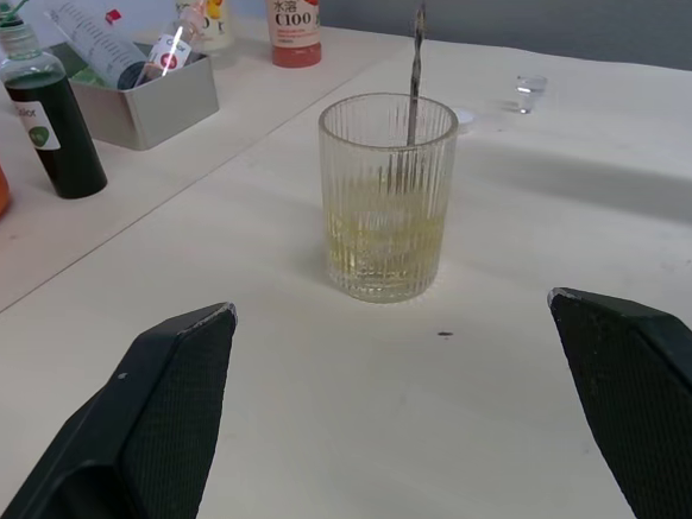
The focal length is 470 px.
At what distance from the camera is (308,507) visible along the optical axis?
0.174 m

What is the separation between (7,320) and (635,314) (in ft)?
0.995

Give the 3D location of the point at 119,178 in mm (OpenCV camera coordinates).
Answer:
(-186, -67, 385)

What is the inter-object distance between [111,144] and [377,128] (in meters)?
0.299

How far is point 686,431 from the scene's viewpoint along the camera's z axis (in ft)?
0.202

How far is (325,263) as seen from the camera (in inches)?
11.49

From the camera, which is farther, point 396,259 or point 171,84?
point 171,84

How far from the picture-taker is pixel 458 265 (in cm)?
28.4

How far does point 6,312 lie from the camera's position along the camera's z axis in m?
0.267

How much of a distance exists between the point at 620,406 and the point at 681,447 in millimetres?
14

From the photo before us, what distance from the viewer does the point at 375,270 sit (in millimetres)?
255

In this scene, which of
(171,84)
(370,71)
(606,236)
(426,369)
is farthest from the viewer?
(370,71)

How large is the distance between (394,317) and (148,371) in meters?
0.193

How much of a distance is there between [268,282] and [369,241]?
2.81 inches

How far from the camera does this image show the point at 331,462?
18.8cm

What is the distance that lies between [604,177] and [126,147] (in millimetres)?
407

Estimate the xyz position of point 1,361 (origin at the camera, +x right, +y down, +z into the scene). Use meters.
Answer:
(-0.177, 0.053, 0.238)

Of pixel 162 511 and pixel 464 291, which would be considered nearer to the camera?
pixel 162 511

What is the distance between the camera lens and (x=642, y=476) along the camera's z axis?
2.76 inches

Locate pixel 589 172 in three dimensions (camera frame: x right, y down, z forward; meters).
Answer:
(0.192, -0.069, 0.366)

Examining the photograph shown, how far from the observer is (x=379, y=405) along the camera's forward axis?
20.9 centimetres

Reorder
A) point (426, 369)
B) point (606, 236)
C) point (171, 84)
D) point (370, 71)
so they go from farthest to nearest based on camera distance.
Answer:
point (370, 71) > point (171, 84) > point (606, 236) > point (426, 369)

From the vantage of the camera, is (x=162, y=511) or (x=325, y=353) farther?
(x=325, y=353)
